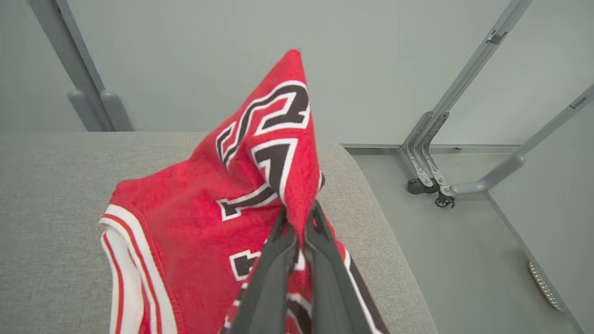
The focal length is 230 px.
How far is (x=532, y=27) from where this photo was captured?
567 mm

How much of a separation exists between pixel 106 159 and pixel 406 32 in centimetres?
65.5

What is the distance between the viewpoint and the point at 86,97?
502 mm

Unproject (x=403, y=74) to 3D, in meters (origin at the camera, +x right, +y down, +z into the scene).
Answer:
(0.295, -0.308, 0.625)

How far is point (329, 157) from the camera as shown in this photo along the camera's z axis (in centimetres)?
37.2

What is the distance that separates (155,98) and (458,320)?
917 millimetres

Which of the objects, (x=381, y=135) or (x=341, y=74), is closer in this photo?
(x=341, y=74)

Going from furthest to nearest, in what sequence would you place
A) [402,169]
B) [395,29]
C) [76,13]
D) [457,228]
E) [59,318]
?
[402,169] > [457,228] > [395,29] > [76,13] > [59,318]

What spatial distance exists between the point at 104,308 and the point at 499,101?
1.10 m

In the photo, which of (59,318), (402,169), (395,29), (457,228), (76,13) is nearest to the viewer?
(59,318)

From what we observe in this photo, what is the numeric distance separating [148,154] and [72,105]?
0.40 meters

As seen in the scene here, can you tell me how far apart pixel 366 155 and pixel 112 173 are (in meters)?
0.79

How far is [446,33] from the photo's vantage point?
554 millimetres

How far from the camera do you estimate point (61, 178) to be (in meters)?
0.26

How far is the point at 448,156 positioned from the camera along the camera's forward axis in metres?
0.93

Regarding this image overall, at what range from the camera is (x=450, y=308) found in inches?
22.47

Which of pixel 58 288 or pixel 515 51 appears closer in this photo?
pixel 58 288

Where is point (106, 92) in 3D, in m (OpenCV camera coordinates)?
(-0.428, -0.212, 0.500)

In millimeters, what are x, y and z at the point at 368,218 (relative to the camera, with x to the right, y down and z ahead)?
(95, 43, 302)

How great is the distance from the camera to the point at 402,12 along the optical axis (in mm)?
500

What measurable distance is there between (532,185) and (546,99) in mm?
486

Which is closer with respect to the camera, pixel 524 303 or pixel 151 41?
pixel 151 41

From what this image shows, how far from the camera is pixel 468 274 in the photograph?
0.64 m
